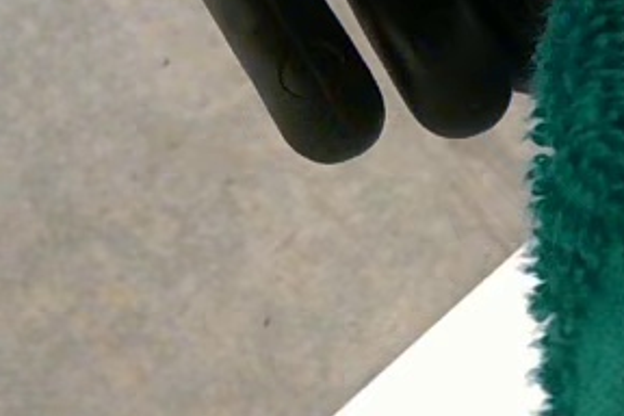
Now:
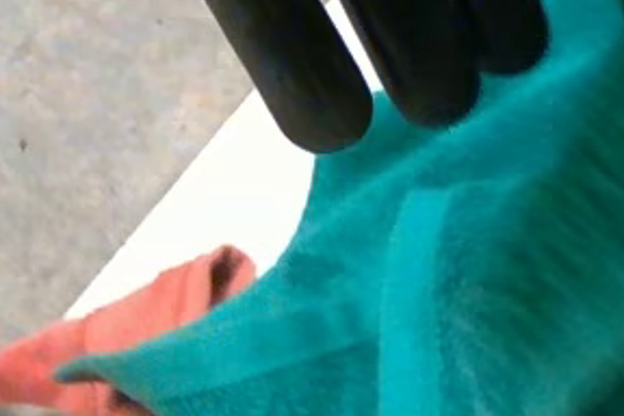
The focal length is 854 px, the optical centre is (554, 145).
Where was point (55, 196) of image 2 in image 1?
[279, 371]
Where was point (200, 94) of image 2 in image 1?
[413, 299]
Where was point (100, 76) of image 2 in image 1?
[338, 274]
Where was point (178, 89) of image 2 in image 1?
[396, 293]
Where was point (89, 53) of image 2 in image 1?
[335, 252]
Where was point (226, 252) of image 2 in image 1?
out of view
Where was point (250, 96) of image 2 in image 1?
[453, 308]
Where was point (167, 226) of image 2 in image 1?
out of view
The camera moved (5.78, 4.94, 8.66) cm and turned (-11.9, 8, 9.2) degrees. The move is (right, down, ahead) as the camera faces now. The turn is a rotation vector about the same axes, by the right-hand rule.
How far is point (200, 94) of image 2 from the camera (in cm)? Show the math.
In image 1: (413, 299)
Lens distortion: small
With the camera's turn undone = (413, 299) rotated by (11.9, -8, -9.2) degrees = (304, 153)
Disparity in x = 304 - 200 = 104 px
Pixels from centre = 304 - 554 = -250 px
Depth = (focal length × move right - pixels from centre × move ahead) / disparity = (854 × 5.78 - (-250) × 8.66) / 104 = (4936.12 - (-2165)) / 104 = 7101.12 / 104 = 68.3 cm
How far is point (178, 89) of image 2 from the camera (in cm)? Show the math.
In image 1: (396, 293)
Lens distortion: small
With the camera's turn undone = (396, 293) rotated by (11.9, -8, -9.2) degrees = (285, 150)
Disparity in x = 285 - 178 = 107 px
Pixels from centre = 285 - 554 = -269 px
Depth = (focal length × move right - pixels from centre × move ahead) / disparity = (854 × 5.78 - (-269) × 8.66) / 107 = (4936.12 - (-2329.54)) / 107 = 7265.66 / 107 = 67.9 cm
